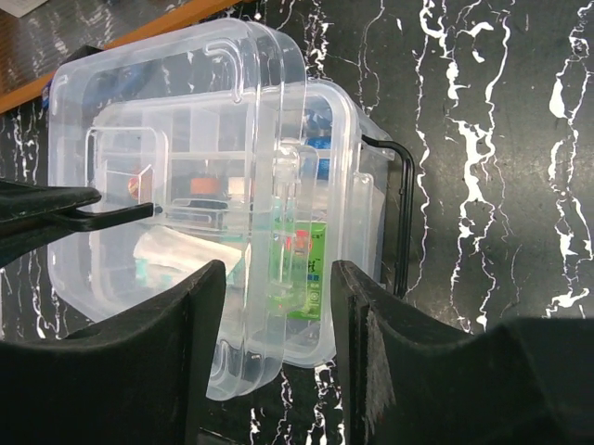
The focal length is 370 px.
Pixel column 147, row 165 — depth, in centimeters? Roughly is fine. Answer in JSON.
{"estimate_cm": 26}

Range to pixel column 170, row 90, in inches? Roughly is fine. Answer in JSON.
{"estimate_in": 10}

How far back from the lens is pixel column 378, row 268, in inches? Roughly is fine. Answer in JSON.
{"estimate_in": 12}

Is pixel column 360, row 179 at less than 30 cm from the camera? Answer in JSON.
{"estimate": true}

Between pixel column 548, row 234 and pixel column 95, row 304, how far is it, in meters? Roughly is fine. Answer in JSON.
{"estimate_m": 0.34}

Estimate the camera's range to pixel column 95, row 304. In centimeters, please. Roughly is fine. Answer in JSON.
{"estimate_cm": 28}

